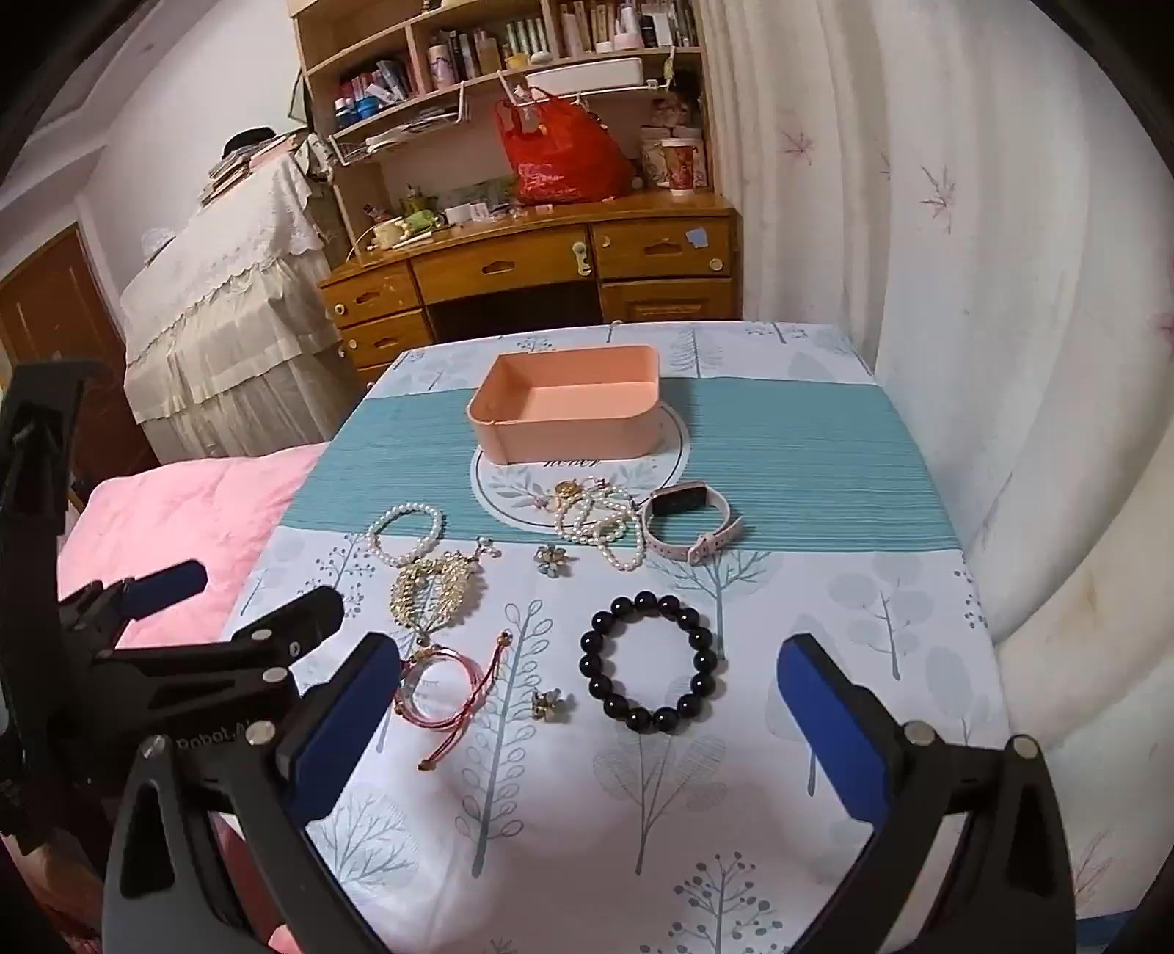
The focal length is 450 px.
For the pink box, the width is 19cm.
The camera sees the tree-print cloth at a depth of 20cm.
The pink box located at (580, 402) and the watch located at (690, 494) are 18cm apart.
